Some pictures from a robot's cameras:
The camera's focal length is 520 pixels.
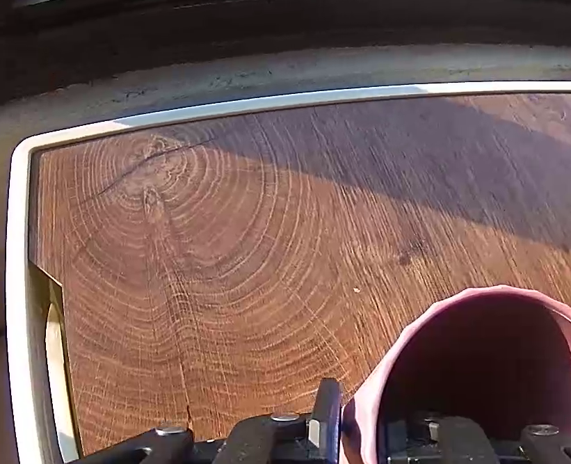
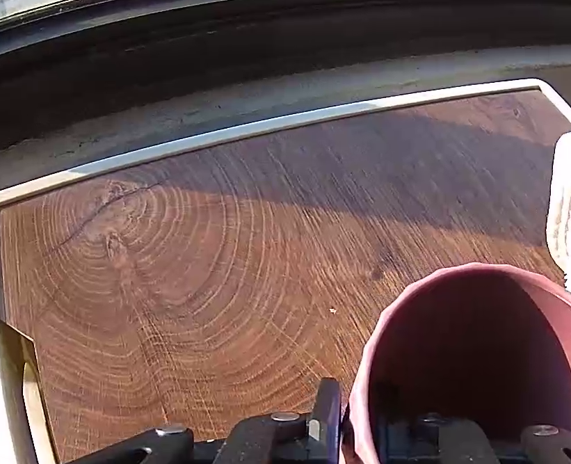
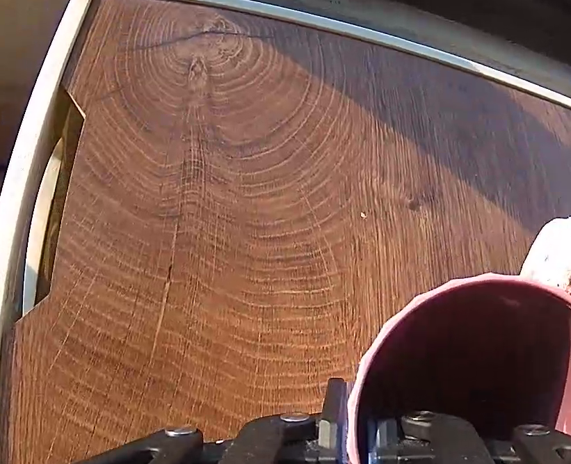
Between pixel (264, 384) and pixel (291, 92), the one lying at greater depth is pixel (291, 92).
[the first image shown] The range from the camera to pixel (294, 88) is 12.8 inches.
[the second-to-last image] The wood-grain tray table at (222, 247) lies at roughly 9.7 inches from the camera.
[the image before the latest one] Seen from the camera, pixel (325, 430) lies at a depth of 3.9 inches.
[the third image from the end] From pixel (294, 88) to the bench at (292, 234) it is 4.8 inches.
